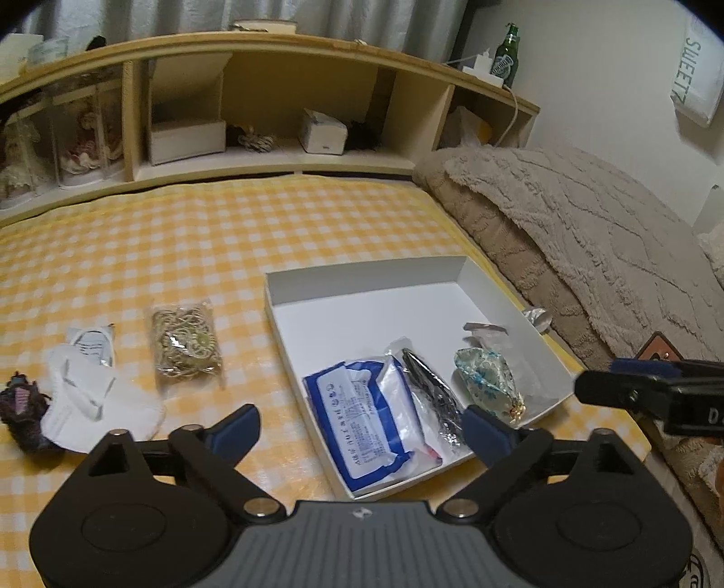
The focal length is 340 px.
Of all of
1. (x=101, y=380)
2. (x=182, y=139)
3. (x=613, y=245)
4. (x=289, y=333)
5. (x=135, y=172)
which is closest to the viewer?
(x=101, y=380)

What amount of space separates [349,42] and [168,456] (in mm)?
713

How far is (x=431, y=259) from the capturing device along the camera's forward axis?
48.3 cm

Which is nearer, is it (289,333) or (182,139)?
(289,333)

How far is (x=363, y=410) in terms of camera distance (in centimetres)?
27.9

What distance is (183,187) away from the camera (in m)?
0.532

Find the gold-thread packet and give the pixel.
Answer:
(187,346)

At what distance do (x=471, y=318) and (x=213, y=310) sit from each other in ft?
1.165

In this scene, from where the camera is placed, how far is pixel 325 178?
2.167 feet

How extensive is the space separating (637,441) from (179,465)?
1.755ft

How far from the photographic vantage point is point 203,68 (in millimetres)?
487

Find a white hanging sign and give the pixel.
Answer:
(695,67)

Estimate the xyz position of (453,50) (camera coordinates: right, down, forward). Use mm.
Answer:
(312, -948, 823)

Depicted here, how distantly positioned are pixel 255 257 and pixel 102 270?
0.236 metres

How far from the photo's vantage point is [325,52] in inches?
18.90

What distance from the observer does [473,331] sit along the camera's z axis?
42.6 cm

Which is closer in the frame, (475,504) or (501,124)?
(475,504)

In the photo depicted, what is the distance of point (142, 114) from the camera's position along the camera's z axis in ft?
1.565

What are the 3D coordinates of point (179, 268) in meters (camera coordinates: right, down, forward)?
(-0.251, -0.084, 0.413)
